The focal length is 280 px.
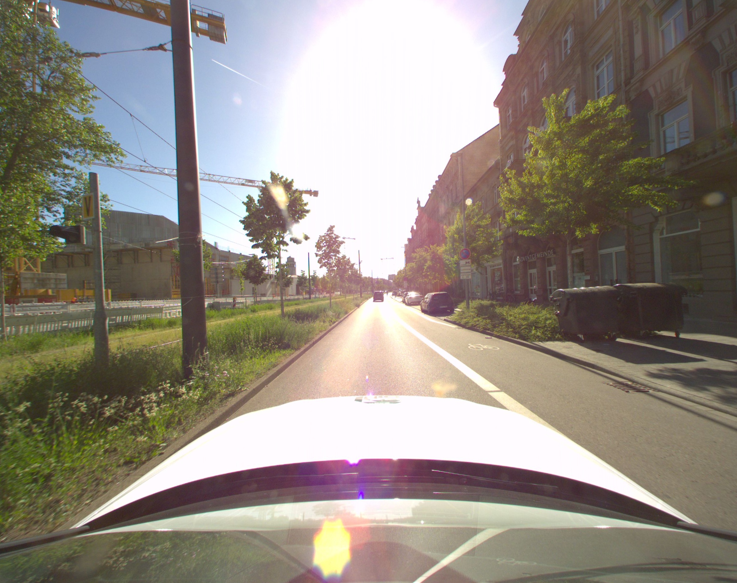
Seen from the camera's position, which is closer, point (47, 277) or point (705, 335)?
point (705, 335)

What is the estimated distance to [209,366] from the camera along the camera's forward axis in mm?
4424

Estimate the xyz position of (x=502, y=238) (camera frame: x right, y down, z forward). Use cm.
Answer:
(1016, -394, 2078)

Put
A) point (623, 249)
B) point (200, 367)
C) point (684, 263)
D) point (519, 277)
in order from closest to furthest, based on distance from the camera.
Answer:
point (200, 367)
point (684, 263)
point (623, 249)
point (519, 277)

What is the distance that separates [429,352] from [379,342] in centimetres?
193

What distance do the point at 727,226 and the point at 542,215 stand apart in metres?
5.36

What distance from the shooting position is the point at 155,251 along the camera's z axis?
4560cm

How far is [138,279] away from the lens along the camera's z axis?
46.1 metres

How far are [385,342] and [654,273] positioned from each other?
11446 mm

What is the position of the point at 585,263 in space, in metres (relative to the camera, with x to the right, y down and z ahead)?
(11.47, -1.43, 14.37)

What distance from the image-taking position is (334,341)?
8.74 m

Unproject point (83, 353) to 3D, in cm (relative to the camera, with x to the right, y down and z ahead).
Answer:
(-865, 185, 863)

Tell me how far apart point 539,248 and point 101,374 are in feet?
70.3

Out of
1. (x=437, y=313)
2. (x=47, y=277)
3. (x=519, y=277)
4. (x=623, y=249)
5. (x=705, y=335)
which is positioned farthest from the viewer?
(x=47, y=277)

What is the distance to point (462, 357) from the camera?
21.2 ft

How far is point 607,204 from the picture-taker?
7.82 meters

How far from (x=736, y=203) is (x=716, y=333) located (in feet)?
16.0

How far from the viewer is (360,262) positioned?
2149 inches

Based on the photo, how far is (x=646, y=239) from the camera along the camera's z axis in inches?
437

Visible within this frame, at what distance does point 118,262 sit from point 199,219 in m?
56.9

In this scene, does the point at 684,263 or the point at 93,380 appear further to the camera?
the point at 684,263

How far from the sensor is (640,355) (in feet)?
18.2

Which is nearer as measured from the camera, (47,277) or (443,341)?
(443,341)
